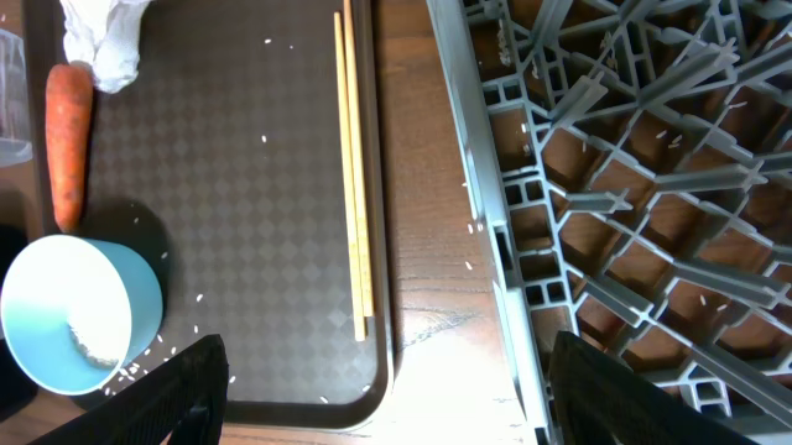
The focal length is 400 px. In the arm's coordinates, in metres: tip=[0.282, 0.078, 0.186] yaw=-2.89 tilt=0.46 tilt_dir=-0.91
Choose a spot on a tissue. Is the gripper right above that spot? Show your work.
Tissue: at (103, 20)
Spot straight below the gripper: (447, 268)
Error right in the image ≈ -0.270 m
Error up in the image ≈ 0.191 m
Image right, in the arm's axes = (cos(yaw), sin(yaw)) = (cos(-2.89), sin(-2.89)) = (-0.969, -0.249)
Image up, in the arm's axes = (-sin(yaw), cos(yaw)) = (0.249, -0.969)
Move = error right · image right + error up · image up = -0.270 · (-0.969, -0.249) + 0.191 · (0.249, -0.969) = (0.309, -0.118) m
Goal = tip + move = (0.282, 0.078) + (0.309, -0.118) = (0.591, -0.040) m
Length of the move = √(0.309² + (-0.118)²) = 0.331 m
Lined up (within 0.02 m)? 0.331 ≥ 0.02, so no
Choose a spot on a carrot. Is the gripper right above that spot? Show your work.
Carrot: at (69, 85)
Spot straight below the gripper: (447, 268)
Error right in the image ≈ -0.297 m
Error up in the image ≈ 0.139 m
Image right, in the arm's axes = (cos(yaw), sin(yaw)) = (cos(-2.89), sin(-2.89)) = (-0.969, -0.249)
Image up, in the arm's axes = (-sin(yaw), cos(yaw)) = (0.249, -0.969)
Move = error right · image right + error up · image up = -0.297 · (-0.969, -0.249) + 0.139 · (0.249, -0.969) = (0.322, -0.061) m
Goal = tip + move = (0.282, 0.078) + (0.322, -0.061) = (0.604, 0.017) m
Length of the move = √(0.322² + (-0.061)²) = 0.328 m
Lined up (within 0.02 m)? 0.328 ≥ 0.02, so no
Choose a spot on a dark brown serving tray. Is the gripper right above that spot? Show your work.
Dark brown serving tray: at (213, 197)
Spot straight below the gripper: (447, 268)
Error right in the image ≈ -0.184 m
Error up in the image ≈ 0.051 m
Image right, in the arm's axes = (cos(yaw), sin(yaw)) = (cos(-2.89), sin(-2.89)) = (-0.969, -0.249)
Image up, in the arm's axes = (-sin(yaw), cos(yaw)) = (0.249, -0.969)
Move = error right · image right + error up · image up = -0.184 · (-0.969, -0.249) + 0.051 · (0.249, -0.969) = (0.191, -0.004) m
Goal = tip + move = (0.282, 0.078) + (0.191, -0.004) = (0.473, 0.074) m
Length of the move = √(0.191² + (-0.004)²) = 0.191 m
Lined up (within 0.02 m)? 0.191 ≥ 0.02, so no
